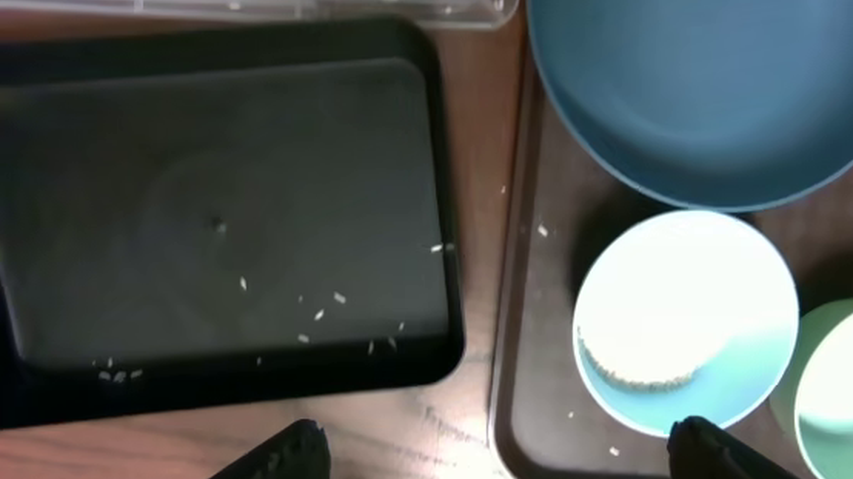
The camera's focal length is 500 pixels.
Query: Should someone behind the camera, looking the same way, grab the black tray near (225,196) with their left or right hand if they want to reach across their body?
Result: right
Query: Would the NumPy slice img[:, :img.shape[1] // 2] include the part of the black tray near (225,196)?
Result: yes
